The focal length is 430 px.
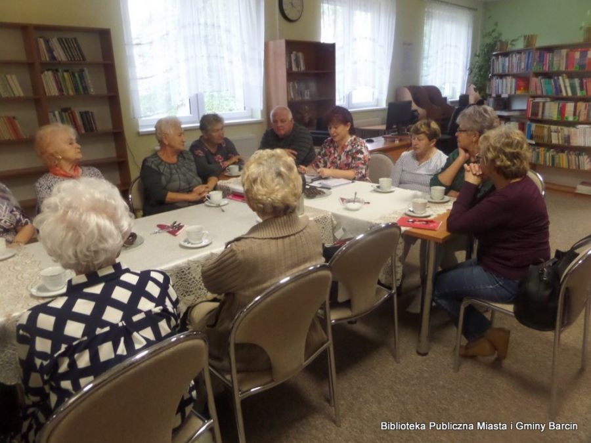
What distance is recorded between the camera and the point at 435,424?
173 centimetres

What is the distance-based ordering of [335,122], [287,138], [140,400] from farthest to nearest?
[287,138] → [335,122] → [140,400]

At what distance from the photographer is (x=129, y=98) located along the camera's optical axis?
4.10 metres

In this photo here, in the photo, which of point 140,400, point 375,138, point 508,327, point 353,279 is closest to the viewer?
point 140,400

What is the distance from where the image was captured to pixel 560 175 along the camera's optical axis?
5445 millimetres

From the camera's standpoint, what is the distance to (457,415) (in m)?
1.76

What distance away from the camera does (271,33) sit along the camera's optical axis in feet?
16.4

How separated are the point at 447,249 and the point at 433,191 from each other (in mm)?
384

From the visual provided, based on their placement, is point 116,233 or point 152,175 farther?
point 152,175

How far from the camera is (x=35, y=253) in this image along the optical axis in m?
1.70

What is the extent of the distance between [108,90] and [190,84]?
2.69 ft

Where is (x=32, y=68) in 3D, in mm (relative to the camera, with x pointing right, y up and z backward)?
(-2117, 1232, -3502)

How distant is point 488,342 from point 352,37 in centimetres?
487

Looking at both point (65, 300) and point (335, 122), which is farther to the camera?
point (335, 122)

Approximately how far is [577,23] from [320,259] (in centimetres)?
709

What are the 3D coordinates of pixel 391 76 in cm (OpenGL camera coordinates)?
(144, 218, -654)

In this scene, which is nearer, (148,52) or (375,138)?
(148,52)

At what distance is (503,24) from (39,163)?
7.37 m

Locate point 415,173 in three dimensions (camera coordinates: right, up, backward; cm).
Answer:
(78, 31, -282)

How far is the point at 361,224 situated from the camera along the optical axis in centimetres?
207

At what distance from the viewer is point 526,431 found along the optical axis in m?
1.67

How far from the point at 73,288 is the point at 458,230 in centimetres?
148

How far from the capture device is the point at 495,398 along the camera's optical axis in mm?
1847
